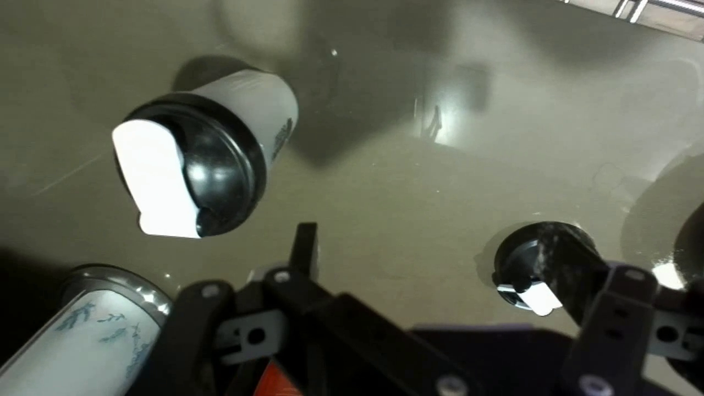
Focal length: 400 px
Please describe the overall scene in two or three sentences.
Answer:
A pale cup with a black lid and a white flap is in the upper left, and a pale container with a blue plant pattern and a shiny rim is partly visible in the lower left. A round black object with a white part is on the right. Dark mechanical gripper parts cover much of the lower edge of the view.
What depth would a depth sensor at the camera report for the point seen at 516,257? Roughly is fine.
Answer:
~389 millimetres.
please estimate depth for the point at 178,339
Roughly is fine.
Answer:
~90 millimetres.
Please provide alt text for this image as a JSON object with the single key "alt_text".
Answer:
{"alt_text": "A view past dark gripper parts of a pale cup with a black lid, a pale container with a blue plant design, and a small black object with a white part."}
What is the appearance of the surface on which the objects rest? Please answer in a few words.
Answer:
Smooth, glossy and greyish-brown
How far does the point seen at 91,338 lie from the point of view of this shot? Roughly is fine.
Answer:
~472 millimetres.
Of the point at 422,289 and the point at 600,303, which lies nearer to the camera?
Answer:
The point at 600,303.
